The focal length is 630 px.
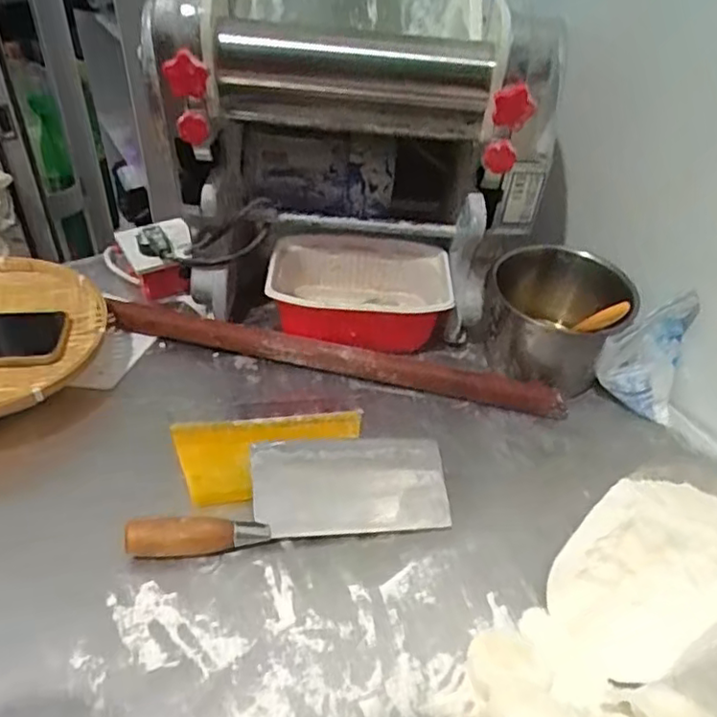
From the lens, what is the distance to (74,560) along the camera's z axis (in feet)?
1.773

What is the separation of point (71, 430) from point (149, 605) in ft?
0.725

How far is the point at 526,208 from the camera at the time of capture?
0.615 meters

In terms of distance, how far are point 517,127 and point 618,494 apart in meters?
0.326

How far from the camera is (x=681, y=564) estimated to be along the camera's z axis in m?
0.500

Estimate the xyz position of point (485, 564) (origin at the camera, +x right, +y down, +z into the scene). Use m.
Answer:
(0.110, 0.179, 0.548)

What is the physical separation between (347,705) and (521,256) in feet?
1.628

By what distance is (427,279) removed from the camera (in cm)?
78.6

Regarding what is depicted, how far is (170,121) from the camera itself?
1.898 feet

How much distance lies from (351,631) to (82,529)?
0.259 metres

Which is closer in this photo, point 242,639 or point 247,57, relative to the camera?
point 242,639

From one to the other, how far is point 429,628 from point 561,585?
113 mm

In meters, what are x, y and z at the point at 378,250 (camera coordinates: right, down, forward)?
(0.024, -0.132, 0.769)

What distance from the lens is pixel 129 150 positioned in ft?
4.355

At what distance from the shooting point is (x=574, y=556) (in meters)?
0.515

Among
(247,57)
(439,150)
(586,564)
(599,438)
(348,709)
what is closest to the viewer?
(348,709)

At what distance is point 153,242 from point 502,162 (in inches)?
16.36

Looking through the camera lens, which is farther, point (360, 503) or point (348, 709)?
point (360, 503)

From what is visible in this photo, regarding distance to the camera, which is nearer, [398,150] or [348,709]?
[348,709]

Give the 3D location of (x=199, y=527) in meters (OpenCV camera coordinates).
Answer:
(-0.133, 0.142, 0.529)

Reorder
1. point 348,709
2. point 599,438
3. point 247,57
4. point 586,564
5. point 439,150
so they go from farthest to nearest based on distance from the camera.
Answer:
point 439,150
point 599,438
point 247,57
point 586,564
point 348,709

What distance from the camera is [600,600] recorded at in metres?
0.504

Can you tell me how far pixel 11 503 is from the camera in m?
0.598
